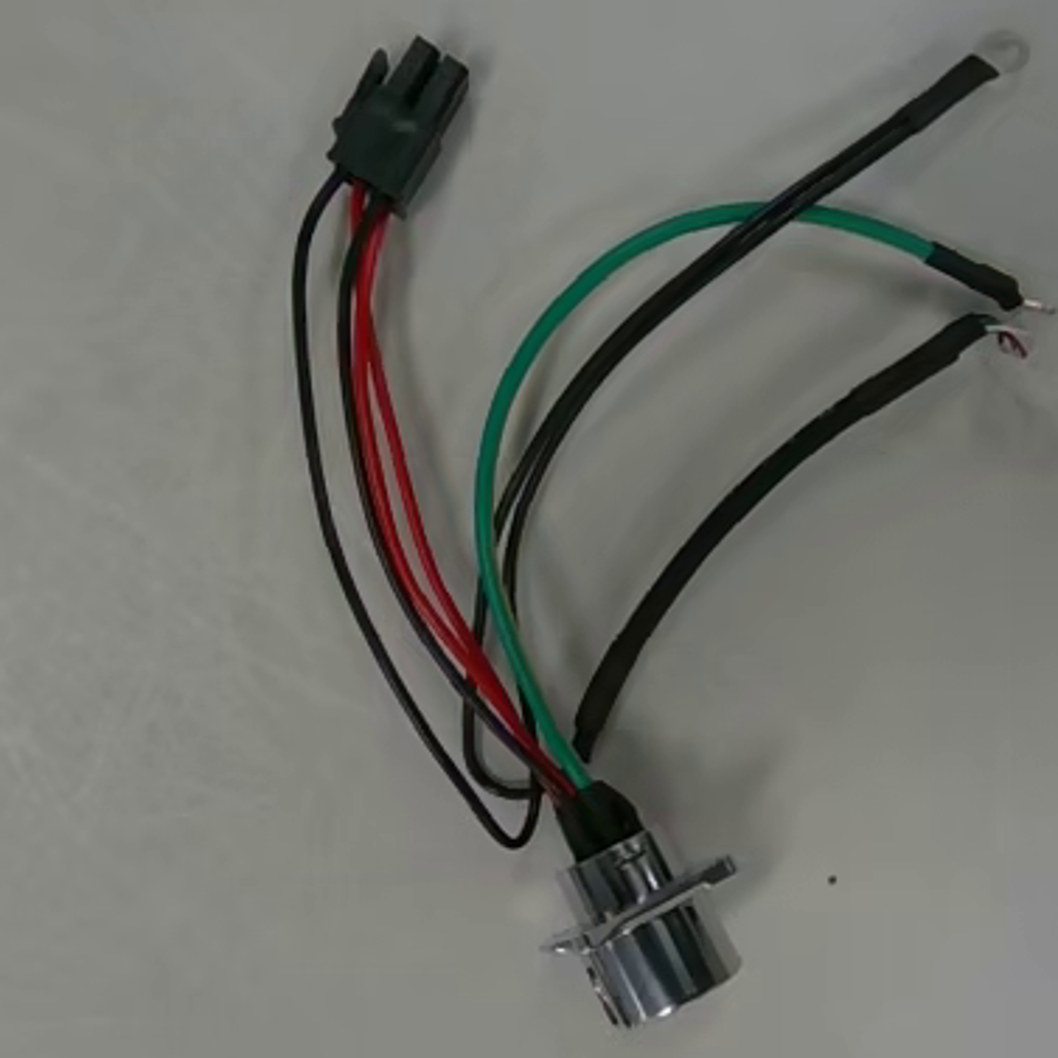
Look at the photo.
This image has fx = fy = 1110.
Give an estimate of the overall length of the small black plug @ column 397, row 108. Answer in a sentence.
Along its longest axis, the small black plug @ column 397, row 108 measures 0.024 m.
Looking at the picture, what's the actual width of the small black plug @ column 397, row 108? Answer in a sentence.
The small black plug @ column 397, row 108 has a width of 0.015 m.
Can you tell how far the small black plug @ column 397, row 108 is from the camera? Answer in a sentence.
The image puts the small black plug @ column 397, row 108 at a depth of 0.170 m.
